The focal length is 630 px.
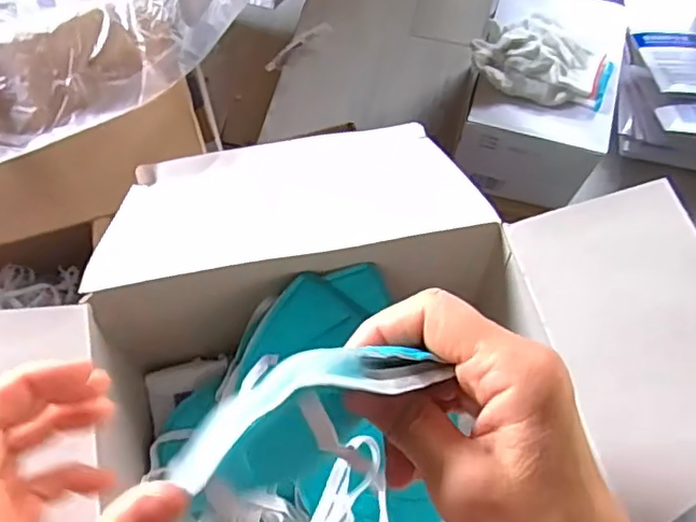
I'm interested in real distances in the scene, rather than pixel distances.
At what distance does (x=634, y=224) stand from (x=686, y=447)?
12.6 cm

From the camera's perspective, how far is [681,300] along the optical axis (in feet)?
1.11

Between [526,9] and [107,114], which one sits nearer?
[107,114]

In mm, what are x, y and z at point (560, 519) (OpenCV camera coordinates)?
(74, 89, 217)

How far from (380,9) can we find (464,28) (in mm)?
154

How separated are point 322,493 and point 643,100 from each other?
2.685 ft

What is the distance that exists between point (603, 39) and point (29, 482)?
851 mm

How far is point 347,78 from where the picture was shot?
3.455 ft

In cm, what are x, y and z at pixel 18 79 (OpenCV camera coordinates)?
(-30.5, -16.9, 58.2)

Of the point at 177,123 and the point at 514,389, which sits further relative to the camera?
the point at 177,123

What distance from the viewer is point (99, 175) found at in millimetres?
591

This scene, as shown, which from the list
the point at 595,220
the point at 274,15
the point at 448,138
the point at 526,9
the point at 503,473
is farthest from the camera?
the point at 274,15

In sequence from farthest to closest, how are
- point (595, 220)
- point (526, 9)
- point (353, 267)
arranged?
point (526, 9) → point (353, 267) → point (595, 220)

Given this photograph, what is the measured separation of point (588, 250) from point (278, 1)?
107.0cm

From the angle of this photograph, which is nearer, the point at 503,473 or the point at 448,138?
the point at 503,473

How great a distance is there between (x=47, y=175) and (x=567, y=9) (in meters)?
0.72

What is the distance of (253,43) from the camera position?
124.8cm

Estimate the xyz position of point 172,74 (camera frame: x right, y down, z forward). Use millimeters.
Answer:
(-167, -178, 598)

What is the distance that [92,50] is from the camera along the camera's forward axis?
59.3 centimetres

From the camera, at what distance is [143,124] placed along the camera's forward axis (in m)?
0.60

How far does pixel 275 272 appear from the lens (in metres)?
0.43

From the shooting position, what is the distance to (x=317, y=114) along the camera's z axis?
3.402 ft

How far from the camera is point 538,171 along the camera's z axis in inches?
33.06
